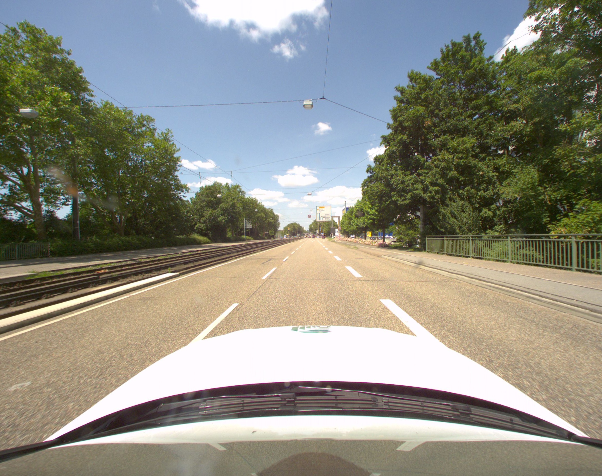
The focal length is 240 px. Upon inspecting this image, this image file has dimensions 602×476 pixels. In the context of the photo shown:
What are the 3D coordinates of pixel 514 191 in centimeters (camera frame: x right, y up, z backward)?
(1083, 231, -1186)

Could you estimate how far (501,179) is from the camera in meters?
15.1

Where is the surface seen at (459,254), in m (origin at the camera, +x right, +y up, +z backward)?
(9.37, -0.94, -14.00)

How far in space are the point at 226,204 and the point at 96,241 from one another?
31805 millimetres

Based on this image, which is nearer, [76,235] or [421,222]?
[421,222]

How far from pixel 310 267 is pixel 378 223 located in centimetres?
2422

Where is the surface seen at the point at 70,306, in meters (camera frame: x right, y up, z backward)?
(-4.76, -1.38, -5.15)

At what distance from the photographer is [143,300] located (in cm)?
570

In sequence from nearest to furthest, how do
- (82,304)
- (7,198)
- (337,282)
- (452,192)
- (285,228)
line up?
1. (82,304)
2. (337,282)
3. (452,192)
4. (7,198)
5. (285,228)

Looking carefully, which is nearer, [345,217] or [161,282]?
[161,282]

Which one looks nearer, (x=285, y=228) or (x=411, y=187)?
(x=411, y=187)

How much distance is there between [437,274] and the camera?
331 inches

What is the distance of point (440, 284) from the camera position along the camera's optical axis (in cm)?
670

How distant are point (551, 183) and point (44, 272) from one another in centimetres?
2473

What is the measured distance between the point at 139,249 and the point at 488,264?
32.8 metres

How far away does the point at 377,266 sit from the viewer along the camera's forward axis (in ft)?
34.7

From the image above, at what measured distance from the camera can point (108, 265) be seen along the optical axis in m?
13.8

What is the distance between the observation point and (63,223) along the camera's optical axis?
22190mm

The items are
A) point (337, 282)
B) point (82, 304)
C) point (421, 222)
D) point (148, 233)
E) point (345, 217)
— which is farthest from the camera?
point (345, 217)

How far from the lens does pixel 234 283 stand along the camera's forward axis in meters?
7.39

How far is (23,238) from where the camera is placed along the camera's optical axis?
20.9 m

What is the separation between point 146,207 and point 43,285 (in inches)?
1194

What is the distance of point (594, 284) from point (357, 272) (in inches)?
234
